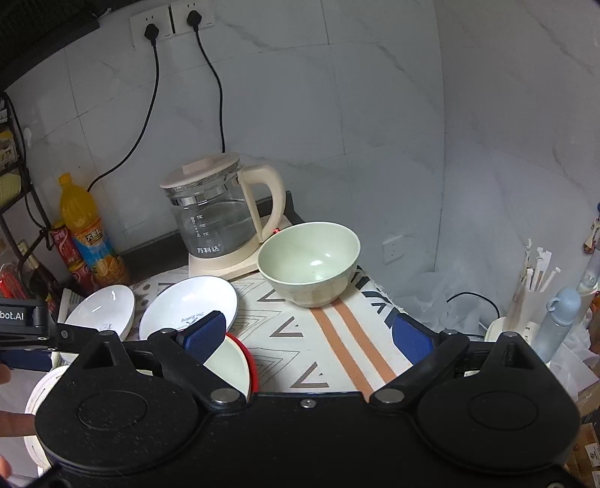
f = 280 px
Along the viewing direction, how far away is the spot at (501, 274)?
28.9 in

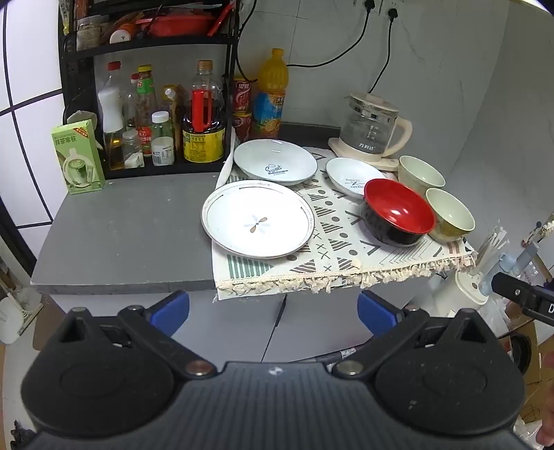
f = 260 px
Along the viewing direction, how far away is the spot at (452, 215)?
21.4 in

